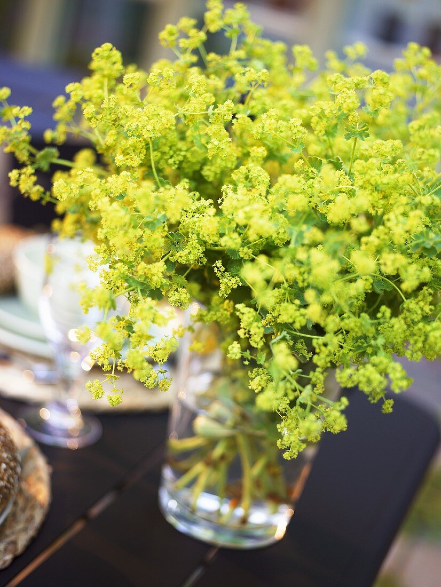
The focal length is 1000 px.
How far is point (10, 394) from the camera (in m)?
0.89
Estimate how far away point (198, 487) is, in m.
0.79
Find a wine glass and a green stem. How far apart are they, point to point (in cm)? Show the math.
Wine glass: at (65, 344), depth ~ 84.5 cm
Green stem: at (245, 473), depth ~ 77.3 cm
Offset in the image plane ~ 17.7 cm
Depth offset = 84.5 - 77.3 = 7.2 cm
Distance = sqrt(offset in the image plane**2 + depth offset**2) = sqrt(17.7**2 + 7.2**2) = 19.1 cm
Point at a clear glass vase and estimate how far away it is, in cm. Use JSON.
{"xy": [226, 457], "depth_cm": 77.7}
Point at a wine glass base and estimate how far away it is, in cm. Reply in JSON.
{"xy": [61, 427], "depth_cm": 86.8}
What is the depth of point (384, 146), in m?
0.63
